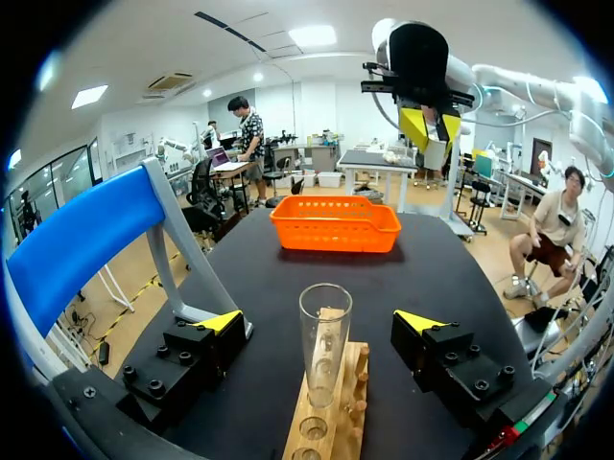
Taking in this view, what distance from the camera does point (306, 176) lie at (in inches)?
136.41

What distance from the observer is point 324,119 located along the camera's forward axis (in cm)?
422.6

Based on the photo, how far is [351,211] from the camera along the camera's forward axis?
0.550 metres

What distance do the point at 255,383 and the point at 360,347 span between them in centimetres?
14.9

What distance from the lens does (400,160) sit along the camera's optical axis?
1640mm

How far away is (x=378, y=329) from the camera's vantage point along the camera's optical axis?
11.13 inches

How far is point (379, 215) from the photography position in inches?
20.98

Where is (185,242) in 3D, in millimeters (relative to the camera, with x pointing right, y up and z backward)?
(-149, -4, -198)

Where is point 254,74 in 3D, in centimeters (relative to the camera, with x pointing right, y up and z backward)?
(-128.4, 343.9, -304.4)

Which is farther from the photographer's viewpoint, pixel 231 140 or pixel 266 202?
pixel 231 140

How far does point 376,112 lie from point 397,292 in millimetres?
5143

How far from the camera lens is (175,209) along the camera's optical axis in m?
0.186

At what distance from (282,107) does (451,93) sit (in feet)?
18.035

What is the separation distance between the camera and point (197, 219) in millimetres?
1364

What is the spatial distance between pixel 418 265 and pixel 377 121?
5.018 m

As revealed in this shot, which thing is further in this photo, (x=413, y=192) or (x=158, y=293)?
(x=413, y=192)

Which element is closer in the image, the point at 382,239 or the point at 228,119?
the point at 382,239
